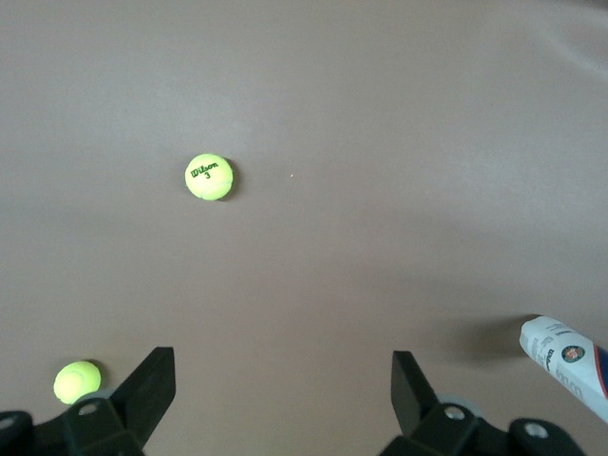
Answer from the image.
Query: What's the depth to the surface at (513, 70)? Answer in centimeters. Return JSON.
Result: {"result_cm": 55}
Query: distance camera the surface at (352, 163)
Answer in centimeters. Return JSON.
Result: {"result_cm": 58}
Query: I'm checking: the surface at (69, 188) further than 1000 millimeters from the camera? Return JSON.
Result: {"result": false}
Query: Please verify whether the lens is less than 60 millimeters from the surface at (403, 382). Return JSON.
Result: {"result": false}
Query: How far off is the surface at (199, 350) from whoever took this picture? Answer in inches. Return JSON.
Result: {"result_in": 25}
